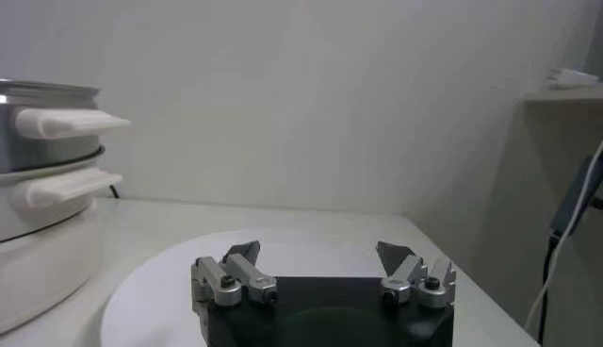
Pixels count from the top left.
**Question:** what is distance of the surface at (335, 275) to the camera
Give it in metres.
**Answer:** 0.401 m.

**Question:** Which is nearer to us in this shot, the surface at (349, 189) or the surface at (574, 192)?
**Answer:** The surface at (574, 192).

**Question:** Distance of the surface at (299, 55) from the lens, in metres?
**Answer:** 0.595 m.

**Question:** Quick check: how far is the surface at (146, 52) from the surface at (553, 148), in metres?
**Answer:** 0.849 m.

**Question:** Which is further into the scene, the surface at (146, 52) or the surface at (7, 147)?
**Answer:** The surface at (146, 52).

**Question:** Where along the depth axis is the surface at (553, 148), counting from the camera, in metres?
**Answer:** 0.657 m.

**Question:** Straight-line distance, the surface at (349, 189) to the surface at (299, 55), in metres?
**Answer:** 0.284 m.

